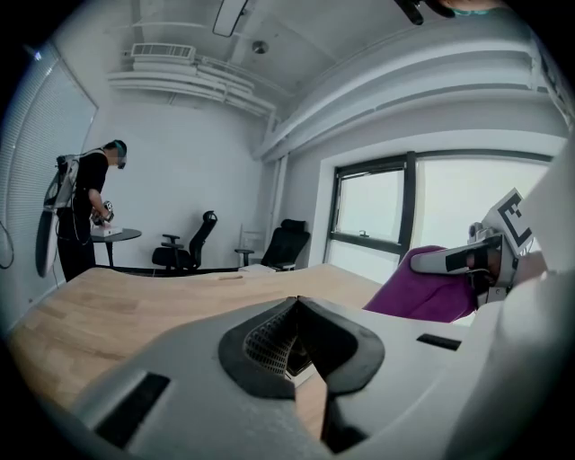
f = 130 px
<question>Which is at less depth: the spot at (x=278, y=252) or the spot at (x=320, y=115)?</question>
<answer>the spot at (x=320, y=115)</answer>
<question>Tell me how far into the scene the spot at (x=270, y=181) sits, measured from the camera.</question>
<answer>7.4ft</answer>
<question>So how far is the spot at (x=278, y=252) from the spot at (x=270, y=181)?</question>
<answer>4.3ft</answer>
<question>I need to know if the spot at (x=314, y=179) is closer than 7ft to the camera. True or false?</question>
<answer>true</answer>
<question>From where this photo was taken, how far away is the spot at (x=236, y=265)?</question>
<answer>6.8ft</answer>
<question>At what distance from the camera does the spot at (x=234, y=305) appear?</question>
<answer>1.2ft</answer>
